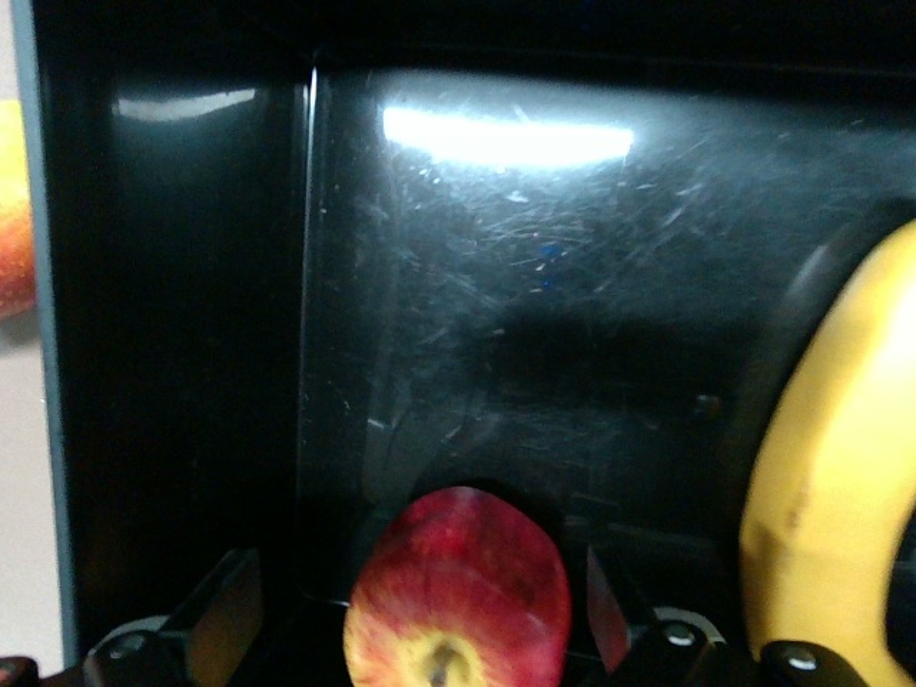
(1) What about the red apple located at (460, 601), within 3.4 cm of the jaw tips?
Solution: Yep
